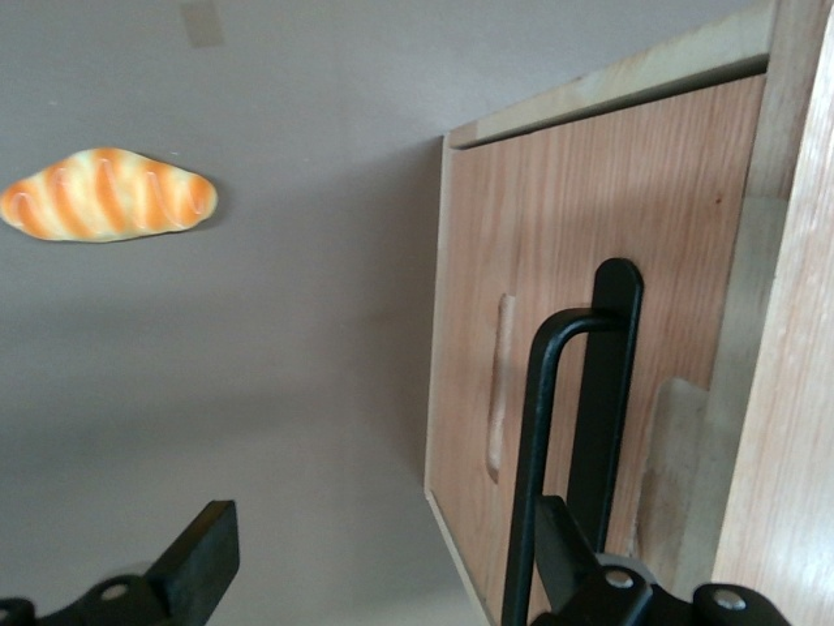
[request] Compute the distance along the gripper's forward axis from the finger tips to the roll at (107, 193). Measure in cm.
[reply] 20.0 cm
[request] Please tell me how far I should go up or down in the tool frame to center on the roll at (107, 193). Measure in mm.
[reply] 107 mm up
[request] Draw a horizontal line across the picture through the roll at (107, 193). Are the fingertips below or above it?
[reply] below
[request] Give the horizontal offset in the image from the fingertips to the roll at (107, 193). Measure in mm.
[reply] 200 mm left
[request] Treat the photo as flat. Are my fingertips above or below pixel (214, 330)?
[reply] below
